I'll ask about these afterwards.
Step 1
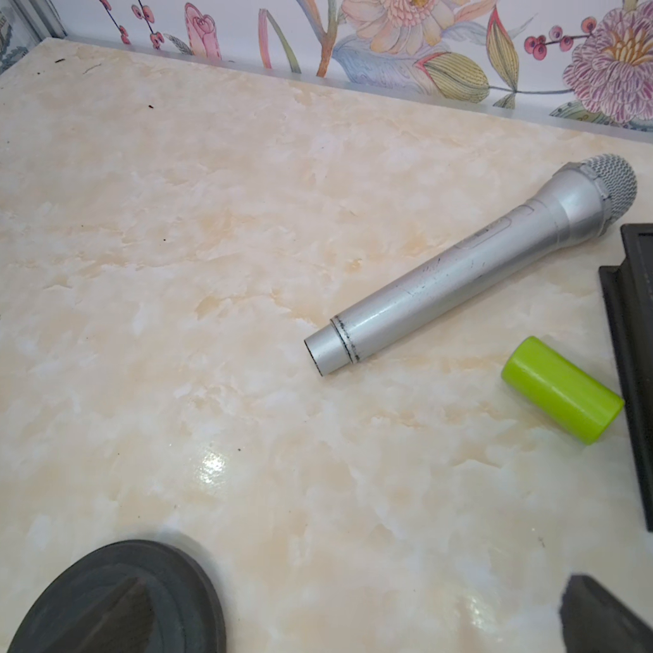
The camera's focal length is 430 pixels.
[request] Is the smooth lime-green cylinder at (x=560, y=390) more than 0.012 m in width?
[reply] yes
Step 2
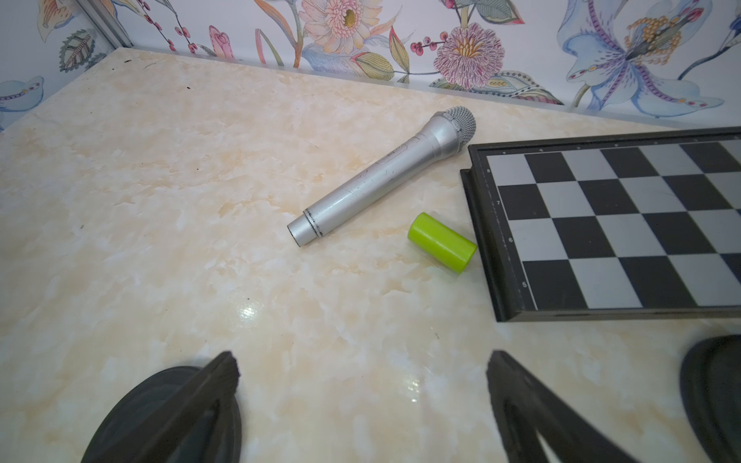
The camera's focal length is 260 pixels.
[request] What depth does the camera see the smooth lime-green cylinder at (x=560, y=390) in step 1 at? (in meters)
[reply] 0.235 m
